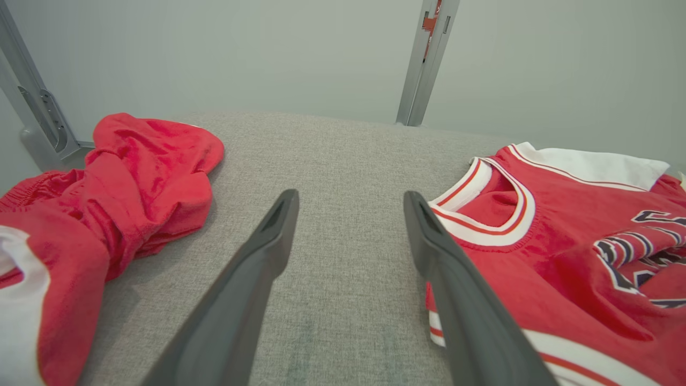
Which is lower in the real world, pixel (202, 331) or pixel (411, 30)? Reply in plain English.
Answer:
The one that's lower is pixel (411, 30).
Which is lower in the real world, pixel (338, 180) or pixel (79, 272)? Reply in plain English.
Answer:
The one that's lower is pixel (338, 180).
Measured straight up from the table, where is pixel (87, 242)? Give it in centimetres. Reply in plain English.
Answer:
Measured up from the table, pixel (87, 242) is at 5.1 centimetres.
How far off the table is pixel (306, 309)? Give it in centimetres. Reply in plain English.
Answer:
Measured up from the table, pixel (306, 309) is at 0.0 centimetres.
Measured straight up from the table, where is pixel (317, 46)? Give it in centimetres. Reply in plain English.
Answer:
Measured up from the table, pixel (317, 46) is at 1.8 centimetres.
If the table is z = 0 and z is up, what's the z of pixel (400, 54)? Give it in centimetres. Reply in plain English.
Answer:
Pixel (400, 54) is 1.7 centimetres above the table.
